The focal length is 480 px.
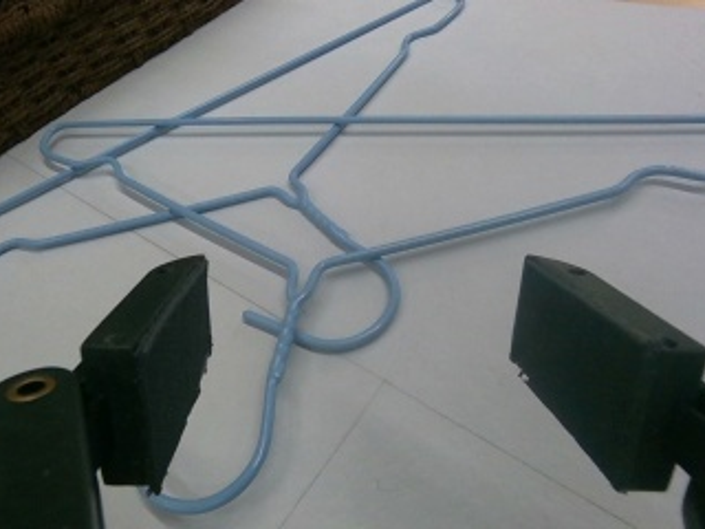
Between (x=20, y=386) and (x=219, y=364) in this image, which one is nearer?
(x=20, y=386)

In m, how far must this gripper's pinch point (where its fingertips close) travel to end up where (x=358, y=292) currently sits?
0.084

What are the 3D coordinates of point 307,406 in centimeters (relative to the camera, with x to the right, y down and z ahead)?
(-1.6, 5.0, 16.8)

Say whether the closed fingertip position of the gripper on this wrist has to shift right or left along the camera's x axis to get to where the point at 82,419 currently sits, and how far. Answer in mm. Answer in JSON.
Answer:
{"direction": "left", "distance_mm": 35}

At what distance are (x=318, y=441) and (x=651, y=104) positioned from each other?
22.9 centimetres

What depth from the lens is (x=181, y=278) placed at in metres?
0.089

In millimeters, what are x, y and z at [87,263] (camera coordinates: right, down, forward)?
(-130, -1, 226)

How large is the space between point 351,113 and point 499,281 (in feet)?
0.449

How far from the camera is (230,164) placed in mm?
260

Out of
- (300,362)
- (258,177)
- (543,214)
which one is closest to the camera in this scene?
(300,362)

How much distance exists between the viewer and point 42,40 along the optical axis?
291 millimetres

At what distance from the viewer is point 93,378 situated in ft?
0.221

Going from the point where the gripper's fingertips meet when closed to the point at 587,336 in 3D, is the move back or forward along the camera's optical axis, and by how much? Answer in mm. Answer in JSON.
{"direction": "back", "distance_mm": 30}

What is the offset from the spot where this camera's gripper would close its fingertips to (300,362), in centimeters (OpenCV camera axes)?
(-2.0, 3.1, 6.7)

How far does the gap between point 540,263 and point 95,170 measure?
264mm

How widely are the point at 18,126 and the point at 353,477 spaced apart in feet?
1.004

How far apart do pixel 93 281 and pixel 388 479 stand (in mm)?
161

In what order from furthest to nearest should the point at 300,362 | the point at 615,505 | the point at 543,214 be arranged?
the point at 543,214
the point at 300,362
the point at 615,505

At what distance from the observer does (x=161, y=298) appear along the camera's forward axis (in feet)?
0.268

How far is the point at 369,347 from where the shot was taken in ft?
0.592

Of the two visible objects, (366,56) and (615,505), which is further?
(366,56)

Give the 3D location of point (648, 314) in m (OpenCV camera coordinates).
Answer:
(0.047, 0.008, 0.079)

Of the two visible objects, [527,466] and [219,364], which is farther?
[219,364]

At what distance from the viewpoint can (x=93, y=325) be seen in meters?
0.202

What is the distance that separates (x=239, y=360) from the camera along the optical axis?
0.183 m

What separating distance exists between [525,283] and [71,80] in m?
0.337

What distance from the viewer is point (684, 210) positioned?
20.3 centimetres
